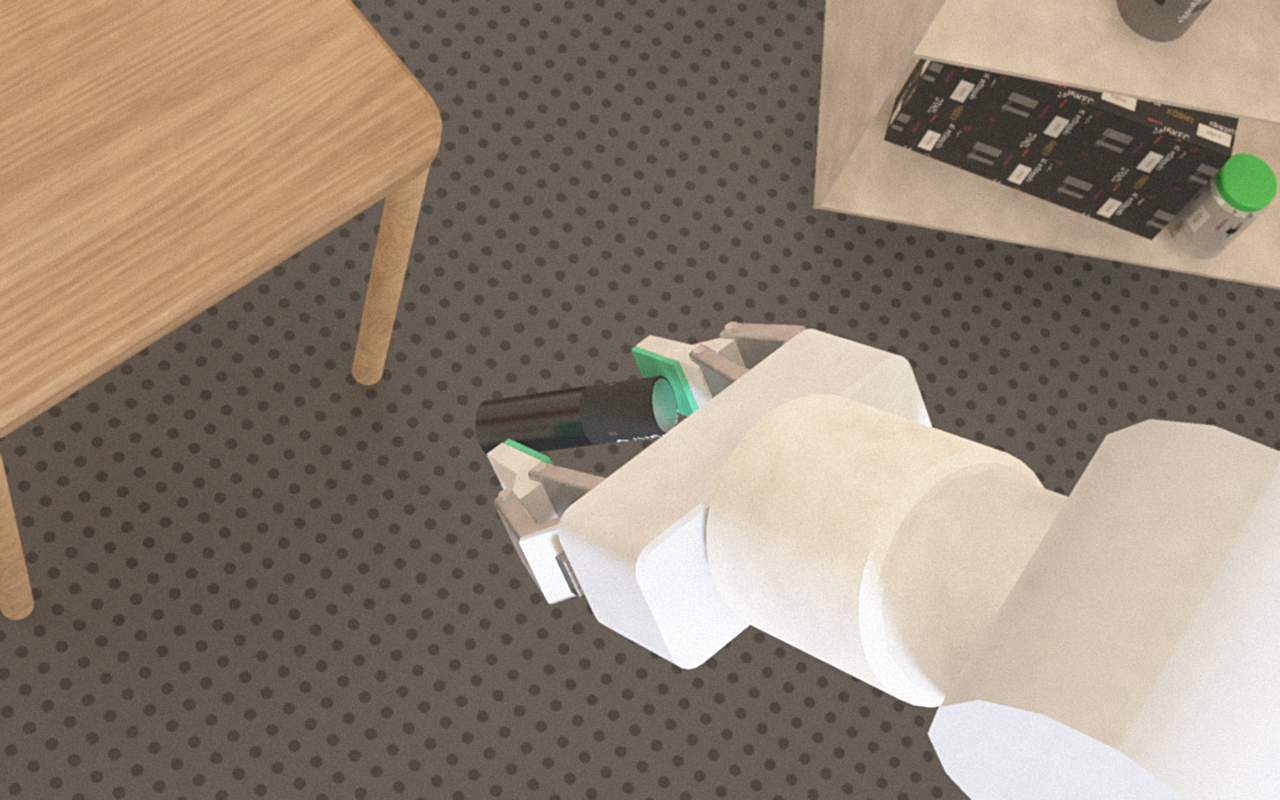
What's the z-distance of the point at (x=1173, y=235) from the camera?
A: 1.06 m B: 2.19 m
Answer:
B
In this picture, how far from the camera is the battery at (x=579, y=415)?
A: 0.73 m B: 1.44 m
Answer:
A
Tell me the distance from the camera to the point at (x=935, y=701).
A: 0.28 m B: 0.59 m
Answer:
B
